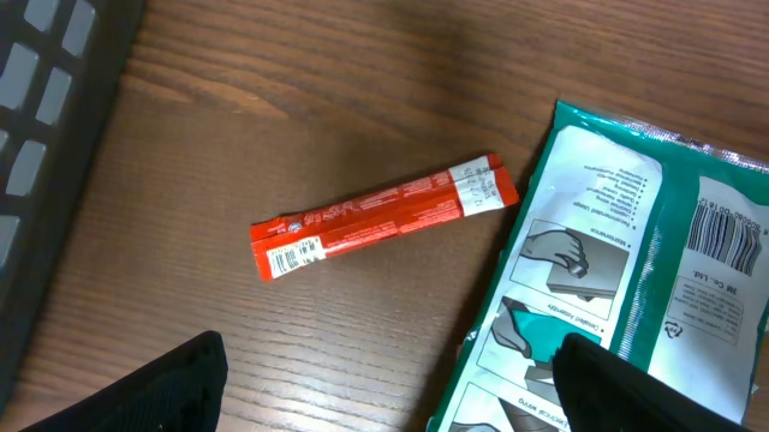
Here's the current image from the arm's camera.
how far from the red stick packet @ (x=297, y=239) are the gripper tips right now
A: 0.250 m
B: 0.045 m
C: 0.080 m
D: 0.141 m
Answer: D
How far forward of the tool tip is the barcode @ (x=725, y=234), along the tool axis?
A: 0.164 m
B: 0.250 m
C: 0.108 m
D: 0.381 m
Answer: C
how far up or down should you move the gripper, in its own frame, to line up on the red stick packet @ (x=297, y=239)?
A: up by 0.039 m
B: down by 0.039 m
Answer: B
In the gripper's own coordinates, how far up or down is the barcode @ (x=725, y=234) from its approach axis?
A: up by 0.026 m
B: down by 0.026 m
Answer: B
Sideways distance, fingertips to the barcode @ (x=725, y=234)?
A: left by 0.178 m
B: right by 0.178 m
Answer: B
